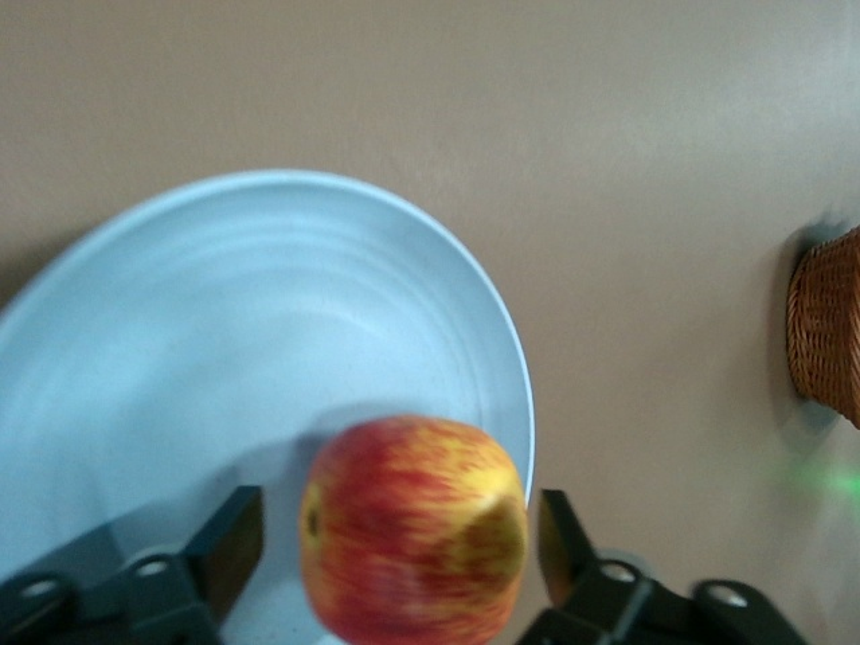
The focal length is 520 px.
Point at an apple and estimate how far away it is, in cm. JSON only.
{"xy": [411, 524], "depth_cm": 13.6}
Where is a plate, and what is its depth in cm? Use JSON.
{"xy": [242, 350], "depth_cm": 17.3}
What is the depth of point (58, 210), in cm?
14.5
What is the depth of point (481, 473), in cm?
15.0
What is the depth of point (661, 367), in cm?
36.1
